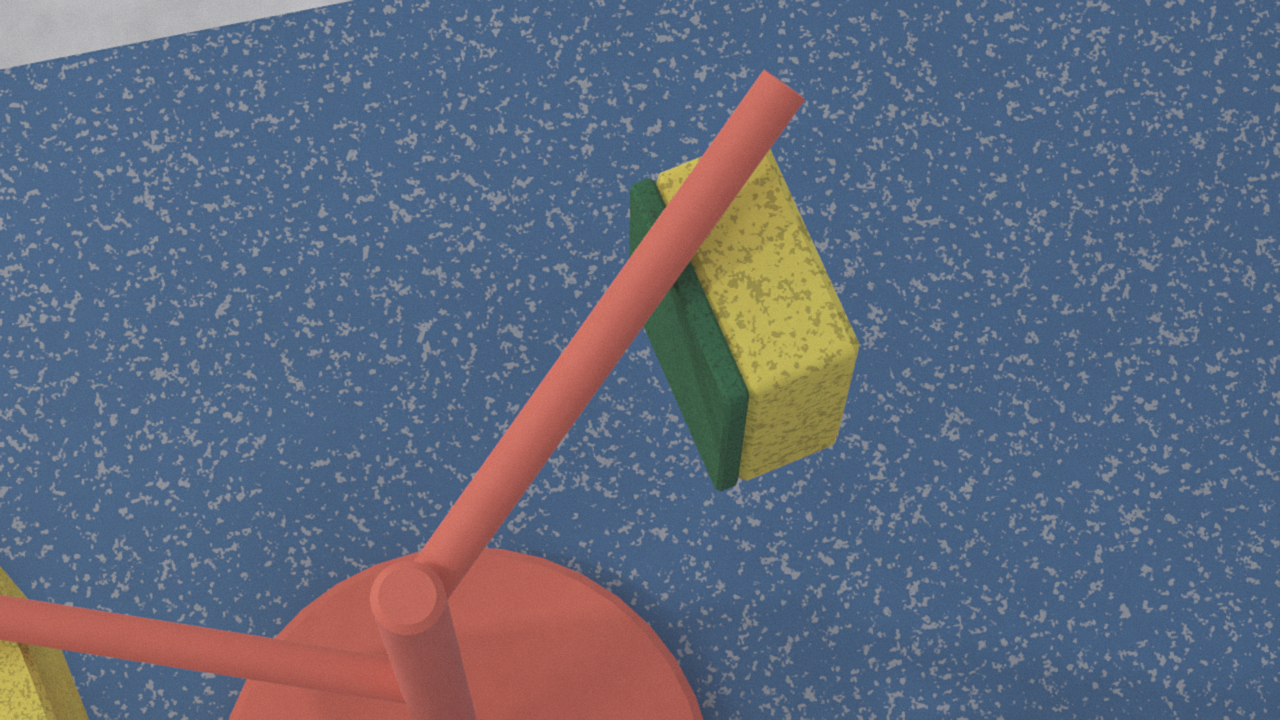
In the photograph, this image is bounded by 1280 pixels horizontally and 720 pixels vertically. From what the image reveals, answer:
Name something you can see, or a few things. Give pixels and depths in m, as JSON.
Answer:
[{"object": "sponge", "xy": [750, 330], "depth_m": 0.798}]

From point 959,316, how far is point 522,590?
17.1cm

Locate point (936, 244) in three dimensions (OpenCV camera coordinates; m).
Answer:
(0.097, -0.038, 1.146)

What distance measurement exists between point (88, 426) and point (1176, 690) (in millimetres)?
359

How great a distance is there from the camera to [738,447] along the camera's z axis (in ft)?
2.75

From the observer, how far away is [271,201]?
1.15 meters

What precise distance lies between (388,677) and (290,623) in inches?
8.03

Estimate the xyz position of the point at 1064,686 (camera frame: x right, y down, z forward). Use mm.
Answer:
(135, 104, 1107)

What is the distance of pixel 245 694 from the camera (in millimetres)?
1092

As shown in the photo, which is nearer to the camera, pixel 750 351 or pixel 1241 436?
pixel 750 351

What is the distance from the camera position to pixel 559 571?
1.10 metres

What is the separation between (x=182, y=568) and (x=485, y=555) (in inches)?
3.88

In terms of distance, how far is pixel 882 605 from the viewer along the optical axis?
43.83 inches

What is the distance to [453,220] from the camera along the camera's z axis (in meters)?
1.15

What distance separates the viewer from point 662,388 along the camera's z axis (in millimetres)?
1132

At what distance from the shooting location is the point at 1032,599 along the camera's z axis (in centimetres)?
111.4

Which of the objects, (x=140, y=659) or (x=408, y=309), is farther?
(x=408, y=309)

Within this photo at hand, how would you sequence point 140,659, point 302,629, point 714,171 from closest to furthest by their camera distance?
point 714,171, point 140,659, point 302,629
